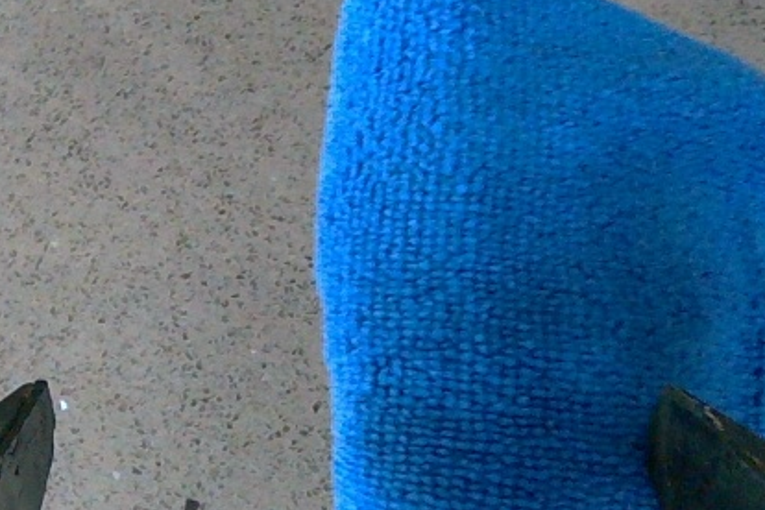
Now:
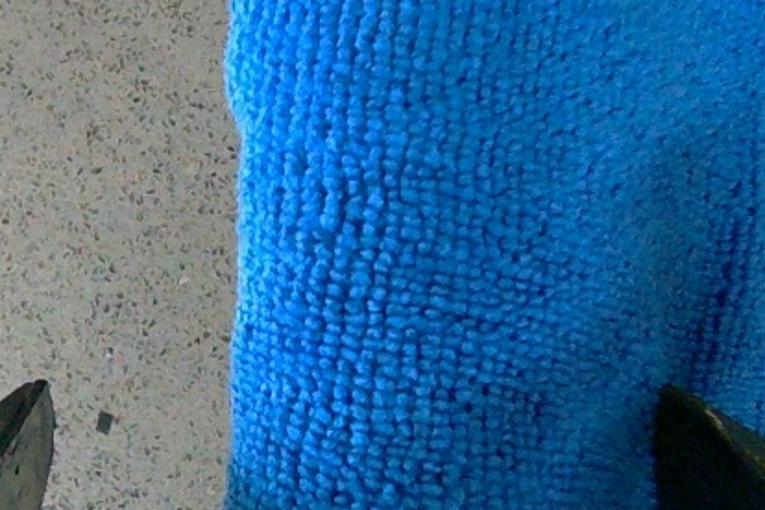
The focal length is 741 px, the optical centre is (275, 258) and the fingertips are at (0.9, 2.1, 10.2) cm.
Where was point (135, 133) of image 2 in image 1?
[221, 243]
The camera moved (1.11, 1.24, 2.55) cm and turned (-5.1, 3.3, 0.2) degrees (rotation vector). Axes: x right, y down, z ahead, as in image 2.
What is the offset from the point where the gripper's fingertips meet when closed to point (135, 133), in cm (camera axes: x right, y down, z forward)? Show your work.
Same point in image 1: (221, 243)
Lens distortion: small
Without the rotation = (221, 243) rotated by (5.1, -3.3, -0.2) degrees = (177, 177)
Parallax in y = 177 - 133 = 44 px
Pixels from centre = 177 - 258 = -81 px
Depth = (focal length * move down - pixels from centre * move ahead) / parallax = (741 * 1.24 - (-81) * 2.55) / 44 = (918.84 - (-206.55)) / 44 = 1125.39 / 44 = 25.6 cm
Right of the camera = (x - centre x) * depth / focal length = (135 - 275) * 25.6 / 741 = -4.8 cm
Down from the camera = (y - centre y) * depth / focal length = (133 - 258) * 25.6 / 741 = -4.3 cm
Offset = (right, down, depth) - fingertips = (-4.8, -4.3, 25.6) - (0.9, 2.1, 10.2) = (-5.7, -6.4, 15.4) cm
Is that point where the fingertips would close? no
